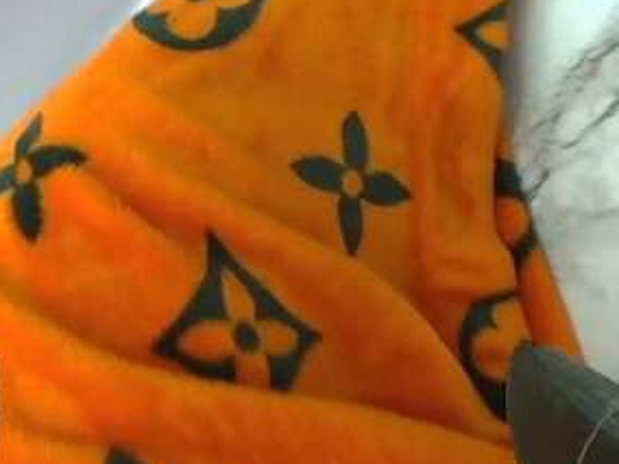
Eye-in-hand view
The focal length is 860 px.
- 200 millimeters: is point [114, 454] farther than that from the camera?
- Yes.
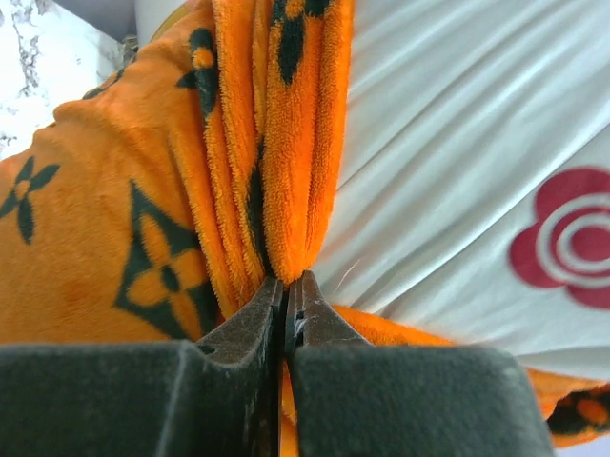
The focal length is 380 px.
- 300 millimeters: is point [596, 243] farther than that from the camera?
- No.
